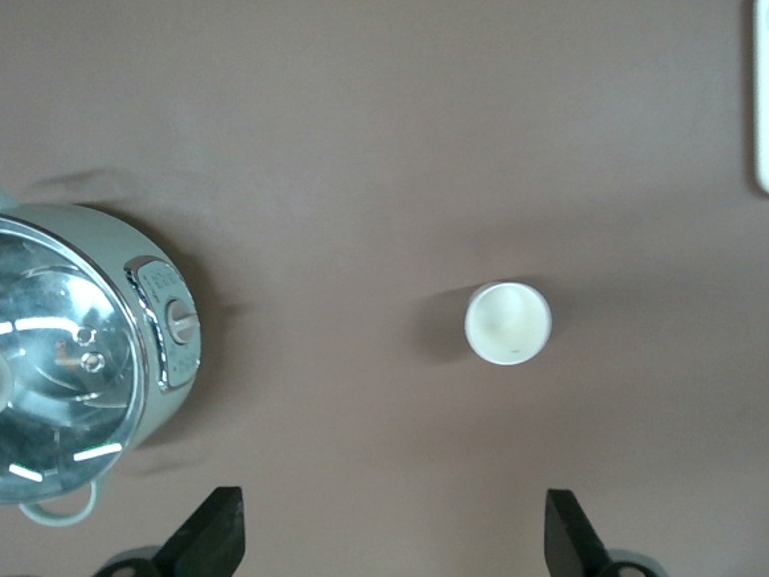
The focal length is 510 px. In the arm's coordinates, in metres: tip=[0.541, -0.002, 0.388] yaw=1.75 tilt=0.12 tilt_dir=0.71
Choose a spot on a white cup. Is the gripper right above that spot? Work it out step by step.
White cup: pixel (508, 316)
Spot straight below the gripper: (395, 313)
Offset right in the image ≈ 0.123 m
Offset up in the image ≈ -0.006 m
Image right, in the arm's axes = (cos(yaw), sin(yaw)) = (cos(1.75), sin(1.75)) = (-0.178, 0.984)
Image up, in the arm's axes = (-sin(yaw), cos(yaw)) = (-0.984, -0.178)
Move = offset right · image right + offset up · image up = 0.123 · (-0.178, 0.984) + (-0.006) · (-0.984, -0.178) = (-0.016, 0.122) m
Target = tip + move = (0.541, -0.002) + (-0.016, 0.122) = (0.525, 0.120) m
Length of the move = √((-0.016)² + 0.122²) = 0.123 m
Lined up (within 0.02 m)? 0.123 ≥ 0.02, so no
